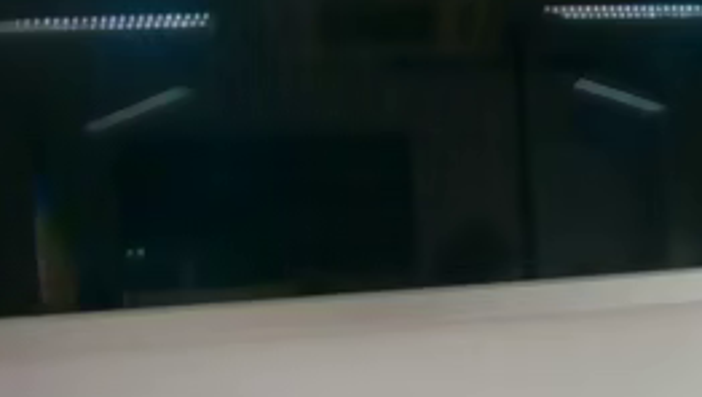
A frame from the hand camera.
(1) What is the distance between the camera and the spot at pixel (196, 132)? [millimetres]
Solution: 695 millimeters
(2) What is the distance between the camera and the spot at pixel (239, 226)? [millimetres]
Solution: 680 millimeters
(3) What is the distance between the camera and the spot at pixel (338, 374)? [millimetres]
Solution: 652 millimeters
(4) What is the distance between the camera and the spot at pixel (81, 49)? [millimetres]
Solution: 712 millimeters
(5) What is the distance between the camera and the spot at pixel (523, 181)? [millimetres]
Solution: 670 millimeters
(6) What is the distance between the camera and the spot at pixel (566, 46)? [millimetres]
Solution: 686 millimeters
